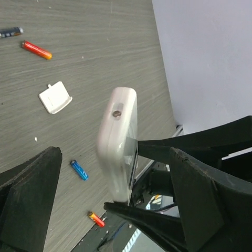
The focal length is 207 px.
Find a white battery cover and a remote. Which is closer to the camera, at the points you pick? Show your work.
White battery cover: pixel (55, 98), depth: about 31.7 cm
Remote: pixel (119, 136), depth: about 11.5 cm
Comparison: 11.5 < 31.7
Closer: remote
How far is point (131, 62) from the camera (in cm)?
50.9
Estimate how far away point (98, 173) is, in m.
0.39
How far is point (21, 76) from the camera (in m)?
0.28
